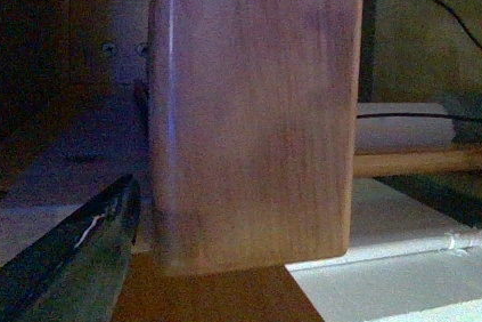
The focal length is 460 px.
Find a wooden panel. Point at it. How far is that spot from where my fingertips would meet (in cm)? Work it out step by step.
Where the fingertips would meet: pixel (319, 194), depth: about 10.2 cm
Wooden panel: pixel (258, 46), depth: about 9.1 cm
Forward = object depth - fingertip depth = 9.1 - 10.2 = -1.1 cm
Right of the fingertips: about -1.3 cm
Down from the fingertips: about -3.2 cm
Total distance = sqrt(forward^2 + right^2 + down^2) = sqrt((-1.1)^2 + (-1.3)^2 + (-3.2)^2) = 3.6 cm
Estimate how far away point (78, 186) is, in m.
0.113
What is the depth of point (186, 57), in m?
0.088
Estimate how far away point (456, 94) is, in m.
0.995
